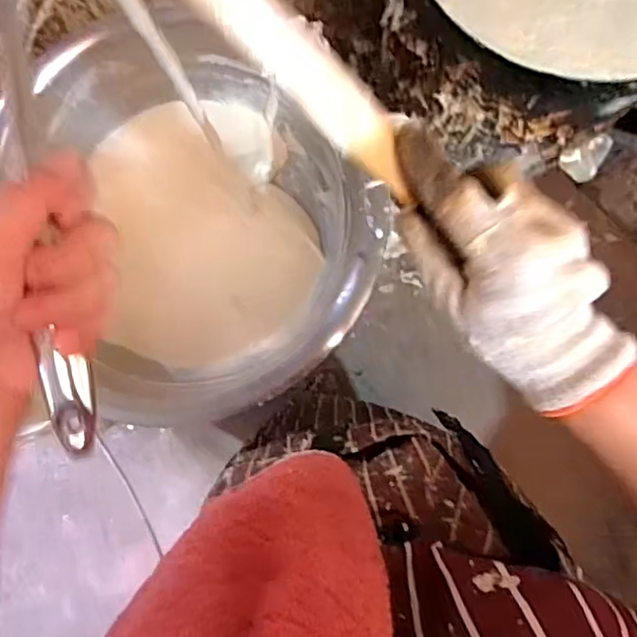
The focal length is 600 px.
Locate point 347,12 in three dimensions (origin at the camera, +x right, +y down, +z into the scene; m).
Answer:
(0.055, -0.670, 1.279)

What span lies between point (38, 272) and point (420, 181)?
0.634ft

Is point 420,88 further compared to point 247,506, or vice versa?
point 420,88

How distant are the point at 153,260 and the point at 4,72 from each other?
345 millimetres

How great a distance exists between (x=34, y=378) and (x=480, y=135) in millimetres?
715

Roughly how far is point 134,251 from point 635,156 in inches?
36.40

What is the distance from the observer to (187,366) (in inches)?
32.17

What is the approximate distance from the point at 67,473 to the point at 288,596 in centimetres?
140.1

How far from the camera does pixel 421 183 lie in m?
0.315

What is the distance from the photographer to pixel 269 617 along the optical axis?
224 mm

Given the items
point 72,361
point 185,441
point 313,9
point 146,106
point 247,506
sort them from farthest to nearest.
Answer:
point 185,441 → point 313,9 → point 146,106 → point 247,506 → point 72,361

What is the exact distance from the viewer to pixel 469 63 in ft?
2.207

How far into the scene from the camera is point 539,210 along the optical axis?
1.061 ft

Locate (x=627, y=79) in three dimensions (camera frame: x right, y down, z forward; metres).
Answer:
(0.292, -0.233, 0.599)

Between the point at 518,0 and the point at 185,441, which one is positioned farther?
the point at 185,441

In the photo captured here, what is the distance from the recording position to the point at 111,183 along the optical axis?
0.799 meters

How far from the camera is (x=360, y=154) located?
31.3 centimetres

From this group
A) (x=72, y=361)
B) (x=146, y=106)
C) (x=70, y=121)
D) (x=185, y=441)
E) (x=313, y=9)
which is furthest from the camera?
(x=185, y=441)

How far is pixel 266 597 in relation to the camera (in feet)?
0.774

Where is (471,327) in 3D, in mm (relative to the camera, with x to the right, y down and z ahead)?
(79, 4, 332)

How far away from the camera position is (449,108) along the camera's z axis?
785 mm

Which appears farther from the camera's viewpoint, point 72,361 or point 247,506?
point 247,506

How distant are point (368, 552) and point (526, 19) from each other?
1.755 feet
